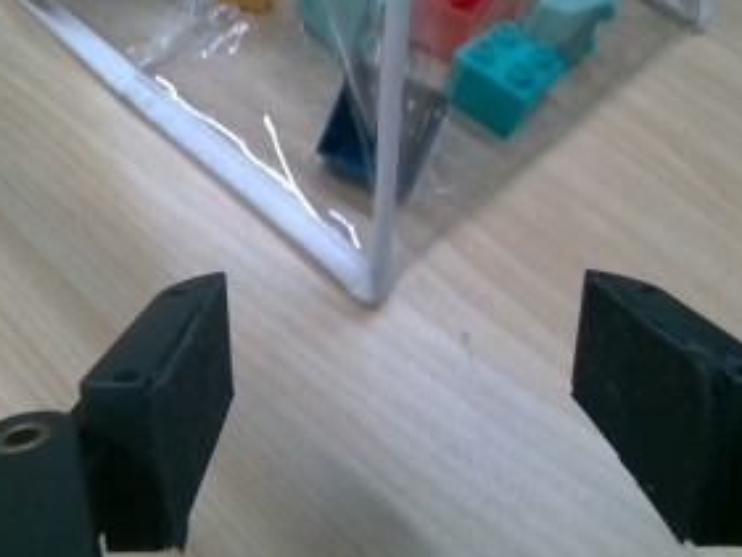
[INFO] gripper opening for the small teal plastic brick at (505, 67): 0.033 meters
